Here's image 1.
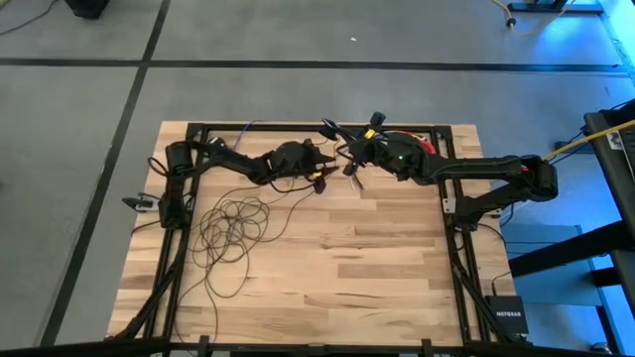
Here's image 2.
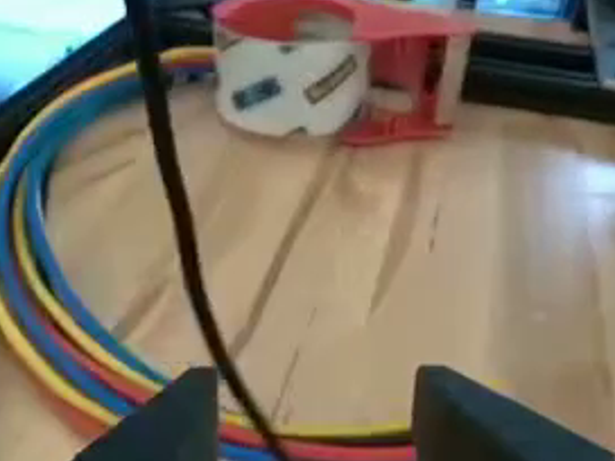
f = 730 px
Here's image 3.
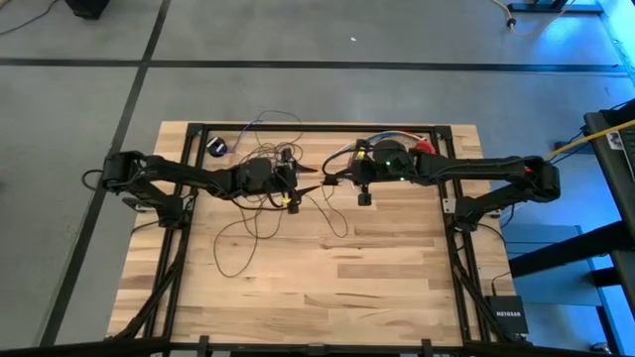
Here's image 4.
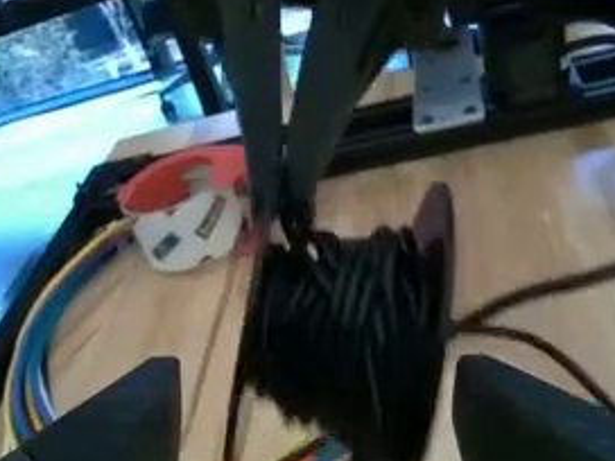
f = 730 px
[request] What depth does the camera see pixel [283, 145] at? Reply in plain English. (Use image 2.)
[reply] Roughly 38.6 cm.
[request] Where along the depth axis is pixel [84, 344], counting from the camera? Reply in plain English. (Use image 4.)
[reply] 47.8 cm.
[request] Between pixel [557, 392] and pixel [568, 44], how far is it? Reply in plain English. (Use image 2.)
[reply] It comes to 30.3 cm.
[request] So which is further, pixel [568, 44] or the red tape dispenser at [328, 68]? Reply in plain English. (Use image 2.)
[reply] Pixel [568, 44] is deeper.
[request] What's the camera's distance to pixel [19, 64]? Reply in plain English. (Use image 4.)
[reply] That's 339.4 cm.
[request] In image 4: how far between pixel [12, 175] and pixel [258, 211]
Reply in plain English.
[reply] 325.1 cm or so.
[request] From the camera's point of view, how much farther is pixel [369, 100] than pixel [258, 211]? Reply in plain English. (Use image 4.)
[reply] 50.0 cm.
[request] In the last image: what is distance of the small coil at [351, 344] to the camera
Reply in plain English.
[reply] About 12.4 cm.
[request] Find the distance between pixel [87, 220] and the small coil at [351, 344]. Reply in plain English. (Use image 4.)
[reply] approx 52.0 cm
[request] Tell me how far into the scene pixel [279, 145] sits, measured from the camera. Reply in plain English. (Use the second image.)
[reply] Close to 38.6 cm.
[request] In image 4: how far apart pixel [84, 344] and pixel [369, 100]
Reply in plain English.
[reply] My estimate is 33.1 cm.
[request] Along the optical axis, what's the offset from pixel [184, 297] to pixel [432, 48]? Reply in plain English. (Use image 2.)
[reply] Pixel [432, 48] sits 10.4 cm further back.
